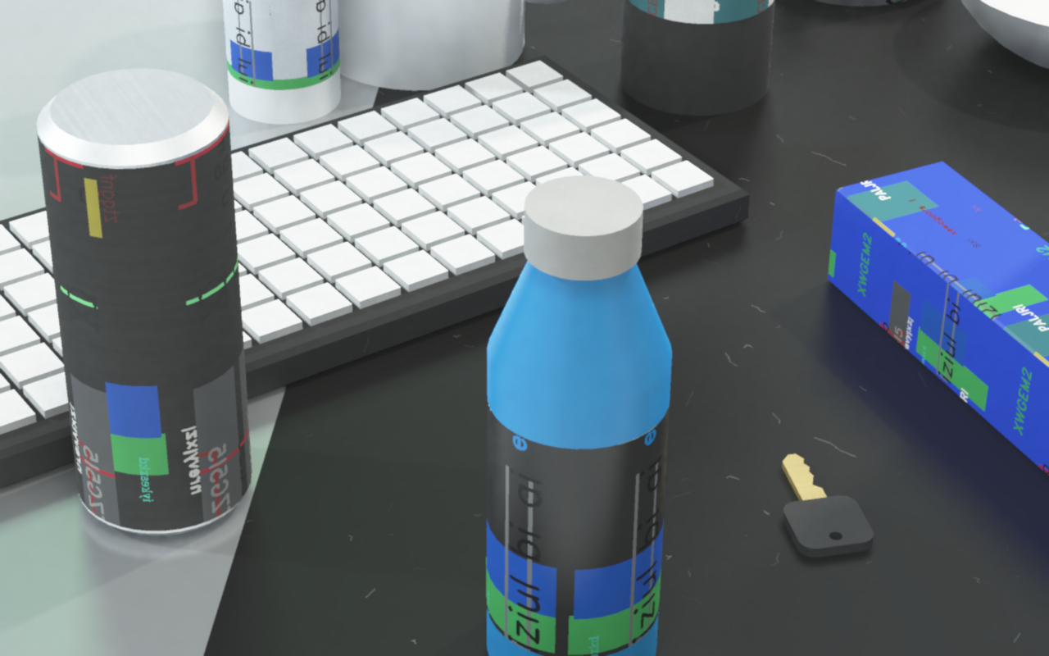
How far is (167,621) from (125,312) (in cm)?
9.0

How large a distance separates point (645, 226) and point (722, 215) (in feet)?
0.113

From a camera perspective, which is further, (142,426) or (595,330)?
(142,426)

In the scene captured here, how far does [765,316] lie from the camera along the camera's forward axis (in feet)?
2.728

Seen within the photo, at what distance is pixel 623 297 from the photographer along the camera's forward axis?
612 millimetres

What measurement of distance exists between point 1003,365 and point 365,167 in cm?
24.9

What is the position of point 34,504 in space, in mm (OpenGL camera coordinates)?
(-150, -54, -740)

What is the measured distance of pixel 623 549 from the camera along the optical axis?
64.4 centimetres

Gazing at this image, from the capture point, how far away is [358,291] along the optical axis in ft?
2.660

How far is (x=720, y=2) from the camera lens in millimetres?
925

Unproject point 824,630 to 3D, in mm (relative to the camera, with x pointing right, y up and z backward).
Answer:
(86, -87, -695)

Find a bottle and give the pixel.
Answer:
(577, 434)

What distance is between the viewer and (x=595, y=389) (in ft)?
2.011

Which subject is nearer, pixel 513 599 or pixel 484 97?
pixel 513 599

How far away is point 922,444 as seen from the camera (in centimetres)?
77.1

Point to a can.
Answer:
[148, 297]

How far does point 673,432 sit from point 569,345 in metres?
0.170

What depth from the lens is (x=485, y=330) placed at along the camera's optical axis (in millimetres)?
823

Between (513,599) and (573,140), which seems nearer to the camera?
(513,599)
